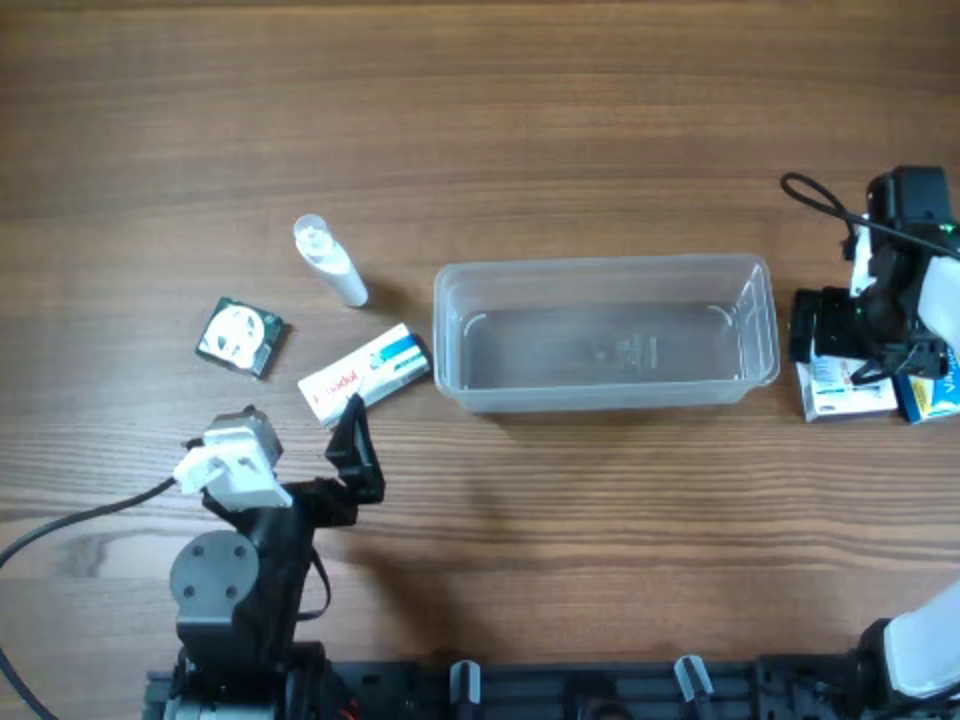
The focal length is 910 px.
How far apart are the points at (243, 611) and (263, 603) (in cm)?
2.0
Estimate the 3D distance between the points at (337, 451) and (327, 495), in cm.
3.4
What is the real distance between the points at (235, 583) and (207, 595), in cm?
1.8
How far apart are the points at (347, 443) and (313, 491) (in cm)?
4.4
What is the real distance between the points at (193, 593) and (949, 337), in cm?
51.9
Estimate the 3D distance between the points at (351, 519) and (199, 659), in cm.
15.2
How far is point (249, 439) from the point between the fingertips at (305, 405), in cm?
5.6
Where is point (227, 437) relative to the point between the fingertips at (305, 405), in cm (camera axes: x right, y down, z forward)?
-5.6, 2.5, -2.7
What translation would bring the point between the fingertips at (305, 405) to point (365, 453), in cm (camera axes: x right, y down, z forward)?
5.6, 3.8, -2.6
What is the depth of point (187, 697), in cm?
61.0
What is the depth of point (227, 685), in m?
0.620
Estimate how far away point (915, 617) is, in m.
0.653
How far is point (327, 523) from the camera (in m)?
0.727
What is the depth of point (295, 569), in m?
0.674
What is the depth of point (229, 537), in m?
0.598
